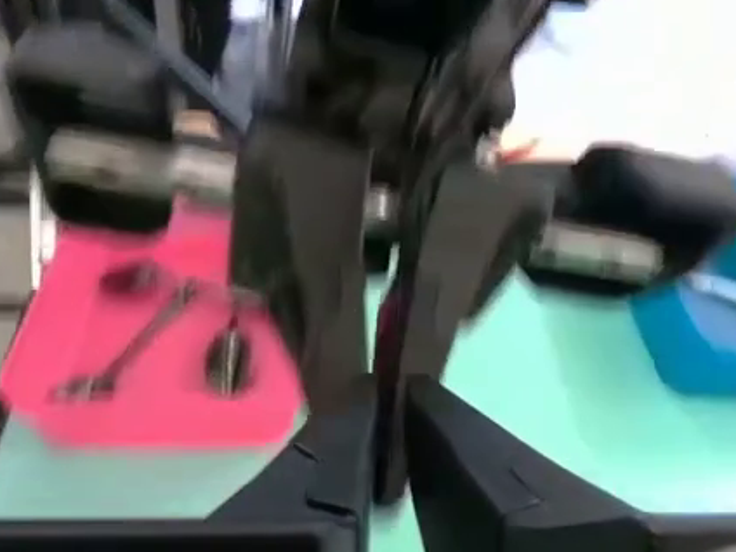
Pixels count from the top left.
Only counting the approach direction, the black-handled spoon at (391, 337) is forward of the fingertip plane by 18mm.
